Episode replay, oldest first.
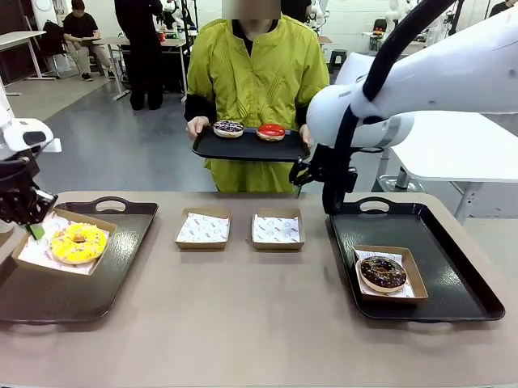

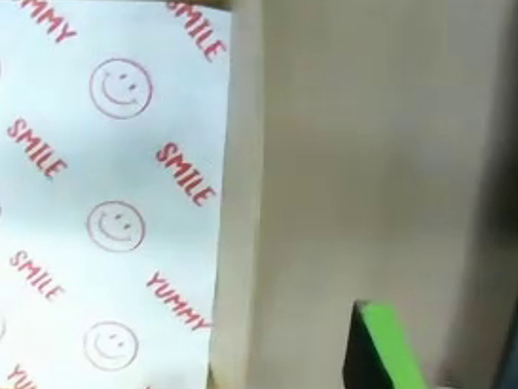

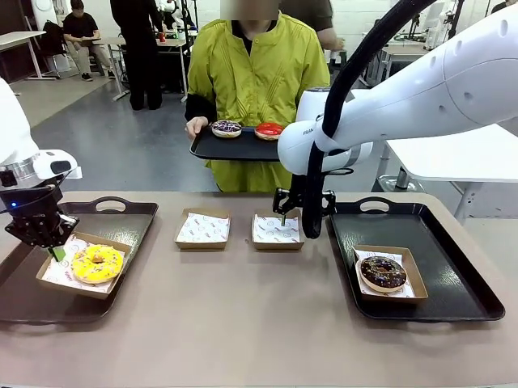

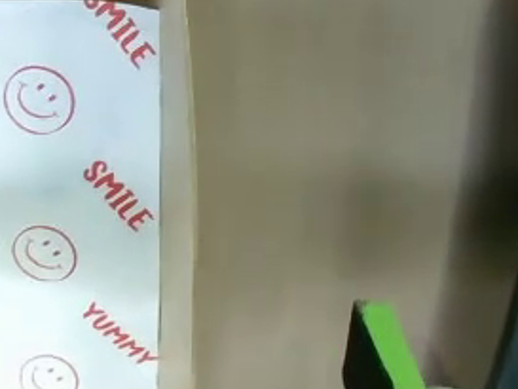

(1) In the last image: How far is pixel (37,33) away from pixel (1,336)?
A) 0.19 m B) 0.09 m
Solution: B
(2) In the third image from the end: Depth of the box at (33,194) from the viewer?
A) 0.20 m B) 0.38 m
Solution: A
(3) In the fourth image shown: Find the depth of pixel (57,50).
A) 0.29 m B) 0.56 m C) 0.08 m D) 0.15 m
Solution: D
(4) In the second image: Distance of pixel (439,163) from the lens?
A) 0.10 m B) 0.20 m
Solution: B
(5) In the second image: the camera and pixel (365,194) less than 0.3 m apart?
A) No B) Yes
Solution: B
